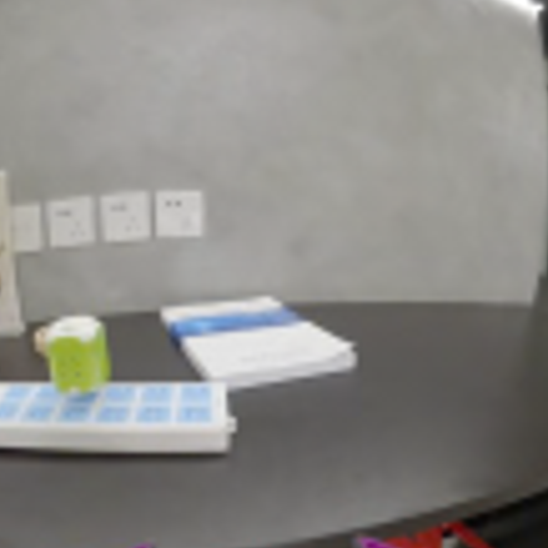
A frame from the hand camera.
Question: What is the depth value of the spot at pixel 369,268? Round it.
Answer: Roughly 94 cm.

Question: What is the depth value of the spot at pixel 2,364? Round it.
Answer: Roughly 59 cm.

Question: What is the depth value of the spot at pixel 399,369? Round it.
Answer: Roughly 62 cm.

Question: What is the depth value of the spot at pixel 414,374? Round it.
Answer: Roughly 60 cm.

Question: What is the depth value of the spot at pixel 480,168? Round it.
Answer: Roughly 97 cm.

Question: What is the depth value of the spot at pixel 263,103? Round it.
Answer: Roughly 81 cm.

